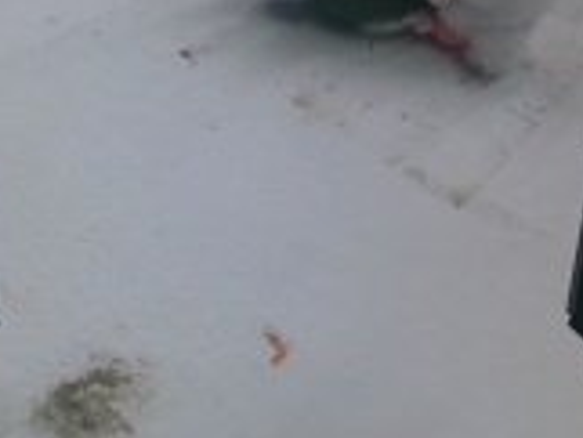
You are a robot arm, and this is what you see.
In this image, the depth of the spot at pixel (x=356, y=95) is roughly 0.313 m.
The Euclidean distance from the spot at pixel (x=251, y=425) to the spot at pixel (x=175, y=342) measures 0.032 m.
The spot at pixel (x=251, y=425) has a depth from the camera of 0.209 m.
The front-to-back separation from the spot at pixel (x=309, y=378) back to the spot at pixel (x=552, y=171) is 0.079 m.
